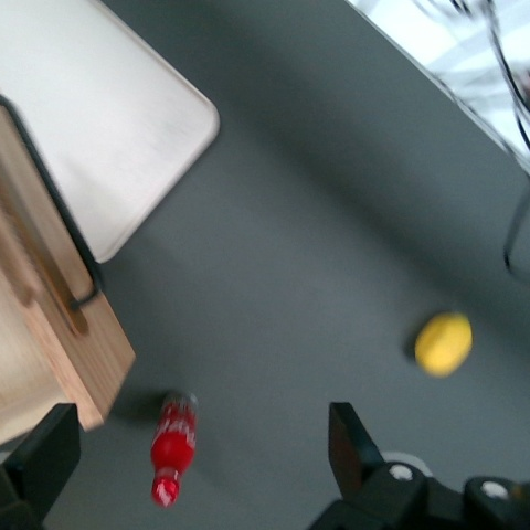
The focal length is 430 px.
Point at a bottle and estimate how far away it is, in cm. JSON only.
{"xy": [175, 435], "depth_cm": 50.1}
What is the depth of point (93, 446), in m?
0.62
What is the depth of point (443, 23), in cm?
54.5
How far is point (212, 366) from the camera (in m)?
0.61
